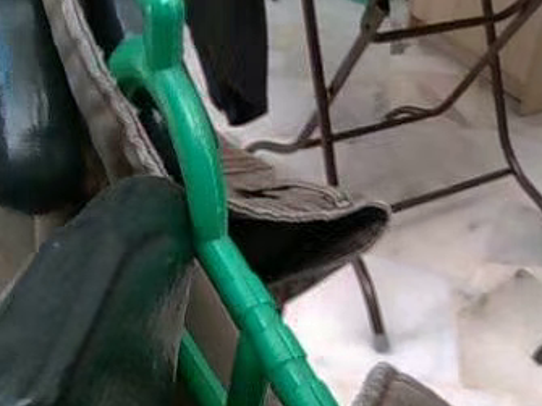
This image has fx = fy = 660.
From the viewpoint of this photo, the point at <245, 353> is 0.098 meters away.
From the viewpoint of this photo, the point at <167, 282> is 0.079 meters away.
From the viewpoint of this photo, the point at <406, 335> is 1.058 meters away.
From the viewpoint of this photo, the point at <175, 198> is 0.091 meters away.
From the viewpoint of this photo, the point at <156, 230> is 0.083 meters away.
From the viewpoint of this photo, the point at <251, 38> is 0.829 meters away.
